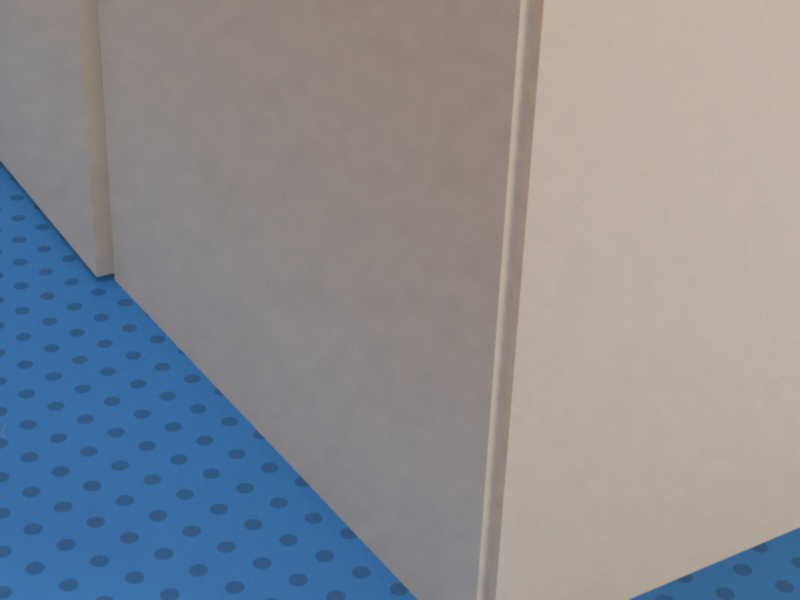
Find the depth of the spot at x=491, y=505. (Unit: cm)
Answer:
about 55.6 cm
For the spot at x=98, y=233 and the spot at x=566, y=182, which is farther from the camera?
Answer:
the spot at x=98, y=233
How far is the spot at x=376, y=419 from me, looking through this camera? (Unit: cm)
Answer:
about 60.6 cm
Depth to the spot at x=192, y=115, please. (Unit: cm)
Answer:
about 68.1 cm
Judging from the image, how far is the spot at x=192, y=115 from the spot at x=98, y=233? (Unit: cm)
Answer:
about 13.8 cm
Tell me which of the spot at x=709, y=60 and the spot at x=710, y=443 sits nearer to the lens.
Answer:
the spot at x=709, y=60
